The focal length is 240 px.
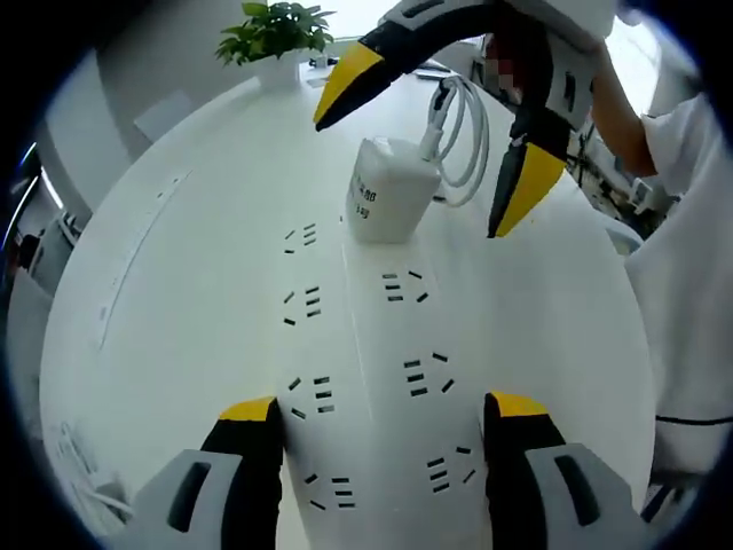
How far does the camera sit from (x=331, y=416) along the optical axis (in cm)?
9.3

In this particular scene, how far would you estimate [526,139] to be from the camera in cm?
8.0

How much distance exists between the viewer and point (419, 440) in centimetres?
8.7

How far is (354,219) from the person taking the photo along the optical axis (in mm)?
128

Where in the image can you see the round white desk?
[173, 264]

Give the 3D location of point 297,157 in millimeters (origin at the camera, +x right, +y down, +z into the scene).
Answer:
(-95, -153, 247)

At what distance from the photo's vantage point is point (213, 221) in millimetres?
199

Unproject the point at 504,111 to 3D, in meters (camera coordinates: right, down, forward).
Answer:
(0.275, -0.377, 0.366)

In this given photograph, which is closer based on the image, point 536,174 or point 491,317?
point 536,174

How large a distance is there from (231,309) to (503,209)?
0.178m

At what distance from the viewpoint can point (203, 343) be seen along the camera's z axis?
13.7cm

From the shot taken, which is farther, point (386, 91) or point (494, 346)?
point (386, 91)

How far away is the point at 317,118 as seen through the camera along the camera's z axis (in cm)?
10.4

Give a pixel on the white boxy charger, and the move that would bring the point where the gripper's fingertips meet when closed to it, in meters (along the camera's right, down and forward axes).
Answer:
(387, 203), offset (0.008, -0.091, -0.011)

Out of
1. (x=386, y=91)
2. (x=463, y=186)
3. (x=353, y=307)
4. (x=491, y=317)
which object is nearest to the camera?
(x=353, y=307)

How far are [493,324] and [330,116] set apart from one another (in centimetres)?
15.5

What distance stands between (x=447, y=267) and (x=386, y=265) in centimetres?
5.4

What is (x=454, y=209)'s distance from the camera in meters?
0.192

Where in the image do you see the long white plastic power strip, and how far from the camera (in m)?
(363, 378), 0.101 m

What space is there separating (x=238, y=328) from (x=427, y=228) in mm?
156

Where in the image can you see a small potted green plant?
(273, 33)
